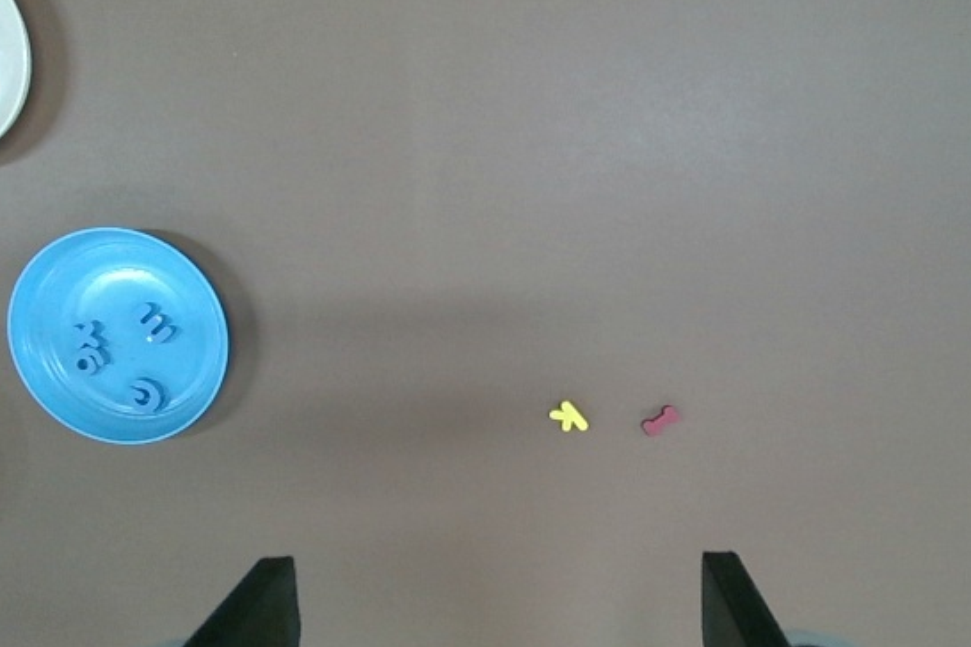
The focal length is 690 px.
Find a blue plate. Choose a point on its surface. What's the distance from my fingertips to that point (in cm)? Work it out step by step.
Where the fingertips would meet: at (499, 566), depth ~ 16.4 cm
Blue plate: at (52, 306), depth ~ 61.8 cm
Ahead = object depth - fingertip depth = 61.8 - 16.4 = 45.4 cm
Right of the fingertips ~ -43.5 cm
Down from the fingertips ~ -6.8 cm
Distance = sqrt(ahead**2 + right**2 + down**2) = sqrt(45.4**2 + (-43.5)**2 + (-6.8)**2) = 63.2 cm
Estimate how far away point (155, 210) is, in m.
0.615
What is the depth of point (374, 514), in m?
0.663
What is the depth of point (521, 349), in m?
0.633
